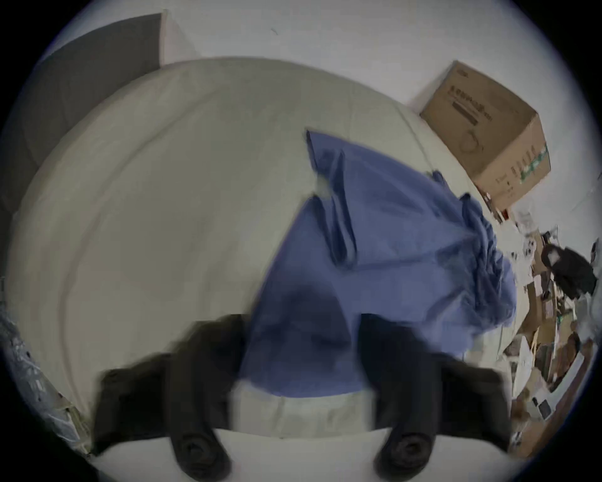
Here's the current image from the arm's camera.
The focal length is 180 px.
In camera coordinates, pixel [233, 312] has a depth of 4.1 inches.
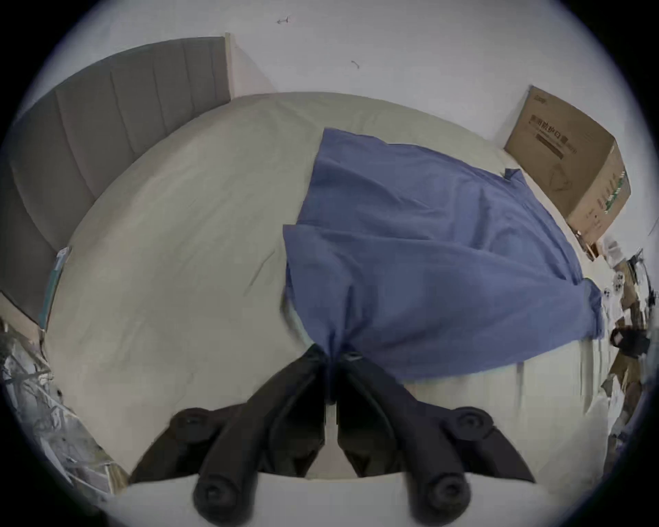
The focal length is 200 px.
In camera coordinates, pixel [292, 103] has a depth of 19.1 inches.
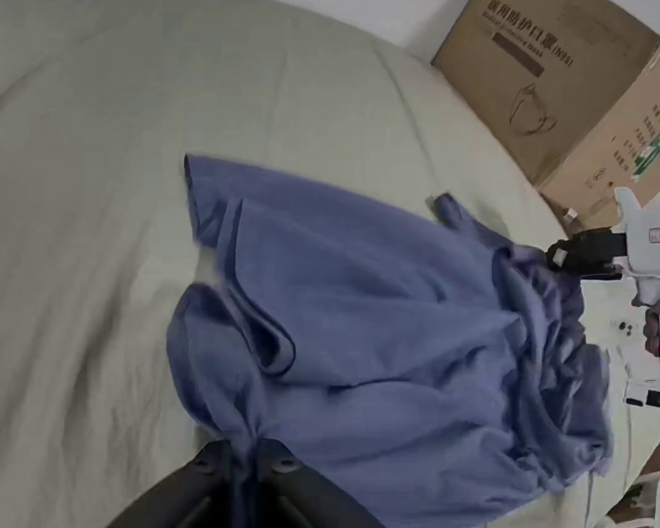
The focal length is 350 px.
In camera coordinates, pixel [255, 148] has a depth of 11.9 inches.
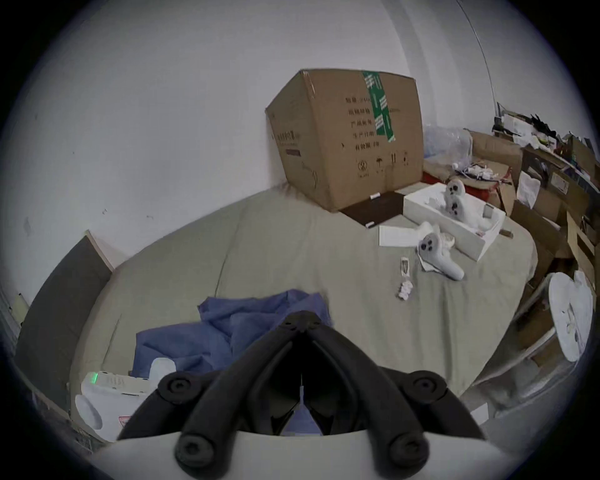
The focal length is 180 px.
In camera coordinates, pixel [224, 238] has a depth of 25.9 inches.
